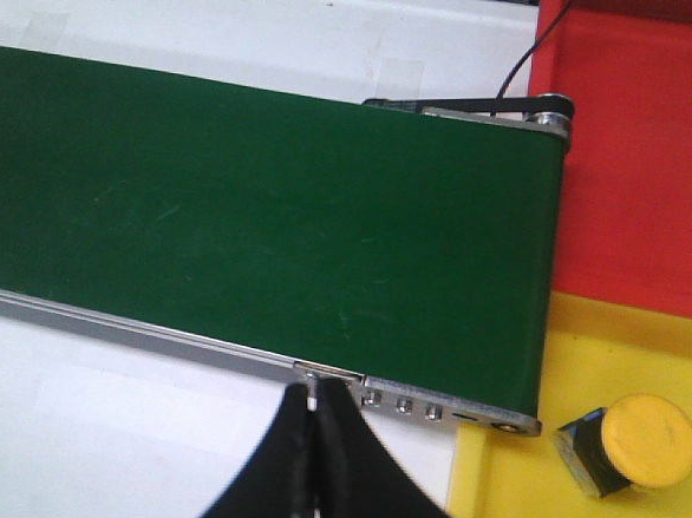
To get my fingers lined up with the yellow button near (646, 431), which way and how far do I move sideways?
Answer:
Right 14 centimeters.
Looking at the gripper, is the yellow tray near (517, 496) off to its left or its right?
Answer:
Right.
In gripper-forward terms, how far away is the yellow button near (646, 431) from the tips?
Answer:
11 centimeters.
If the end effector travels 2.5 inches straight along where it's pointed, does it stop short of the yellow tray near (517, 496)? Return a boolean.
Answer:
True
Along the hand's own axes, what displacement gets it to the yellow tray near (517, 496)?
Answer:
Right 10 centimeters, then down 15 centimeters, then forward 15 centimeters.
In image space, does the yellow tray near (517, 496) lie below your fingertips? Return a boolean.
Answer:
True.
